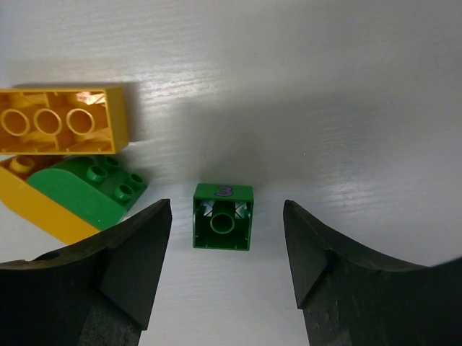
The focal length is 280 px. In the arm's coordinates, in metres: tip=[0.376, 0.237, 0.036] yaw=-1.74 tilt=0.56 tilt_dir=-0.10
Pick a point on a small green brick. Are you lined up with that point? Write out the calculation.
Small green brick: at (222, 215)
Where the gripper would land: (226, 207)
Gap right in the picture ≈ -0.003 m
Gap up in the picture ≈ -0.007 m
Picture right, in the arm's axes = (cos(yaw), sin(yaw)) = (cos(-1.74), sin(-1.74)) = (-0.168, -0.986)
Picture up, in the arm's axes = (-sin(yaw), cos(yaw)) = (0.986, -0.168)
Move = gap right · picture right + gap up · picture up = -0.003 · (-0.168, -0.986) + (-0.007) · (0.986, -0.168) = (-0.006, 0.004) m
Goal = tip + move = (0.376, 0.237) + (-0.006, 0.004) = (0.370, 0.241) m
Distance to move = √((-0.006)² + 0.004²) = 0.007 m
Lined up (within 0.02 m)? 0.007 < 0.02, so yes
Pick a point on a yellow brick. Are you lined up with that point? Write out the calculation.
Yellow brick: at (60, 122)
Where the gripper would land: (226, 207)
Gap right in the picture ≈ -0.078 m
Gap up in the picture ≈ 0.045 m
Picture right, in the arm's axes = (cos(yaw), sin(yaw)) = (cos(-1.74), sin(-1.74)) = (-0.168, -0.986)
Picture up, in the arm's axes = (-sin(yaw), cos(yaw)) = (0.986, -0.168)
Move = gap right · picture right + gap up · picture up = -0.078 · (-0.168, -0.986) + 0.045 · (0.986, -0.168) = (0.057, 0.069) m
Goal = tip + move = (0.376, 0.237) + (0.057, 0.069) = (0.433, 0.306) m
Distance to move = √(0.057² + 0.069²) = 0.089 m
Lined up (within 0.02 m)? 0.089 ≥ 0.02, so no
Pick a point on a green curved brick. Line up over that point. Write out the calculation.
Green curved brick: at (82, 192)
Where the gripper would land: (226, 207)
Gap right in the picture ≈ -0.068 m
Gap up in the picture ≈ 0.013 m
Picture right, in the arm's axes = (cos(yaw), sin(yaw)) = (cos(-1.74), sin(-1.74)) = (-0.168, -0.986)
Picture up, in the arm's axes = (-sin(yaw), cos(yaw)) = (0.986, -0.168)
Move = gap right · picture right + gap up · picture up = -0.068 · (-0.168, -0.986) + 0.013 · (0.986, -0.168) = (0.024, 0.065) m
Goal = tip + move = (0.376, 0.237) + (0.024, 0.065) = (0.400, 0.302) m
Distance to move = √(0.024² + 0.065²) = 0.069 m
Lined up before moving (within 0.02 m)? 0.069 ≥ 0.02, so no
